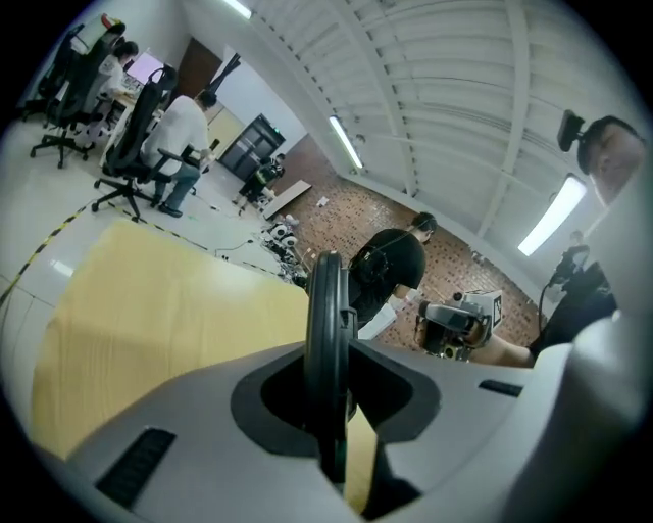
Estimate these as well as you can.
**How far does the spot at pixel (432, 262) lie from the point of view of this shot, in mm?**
2231

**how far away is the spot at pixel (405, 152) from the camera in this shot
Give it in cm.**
203.8

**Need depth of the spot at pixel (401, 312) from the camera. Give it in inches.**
86.6

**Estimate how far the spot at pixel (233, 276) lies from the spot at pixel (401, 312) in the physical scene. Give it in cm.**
239.6

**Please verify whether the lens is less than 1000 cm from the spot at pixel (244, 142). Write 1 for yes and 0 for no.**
1

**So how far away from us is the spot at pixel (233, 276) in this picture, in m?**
0.356

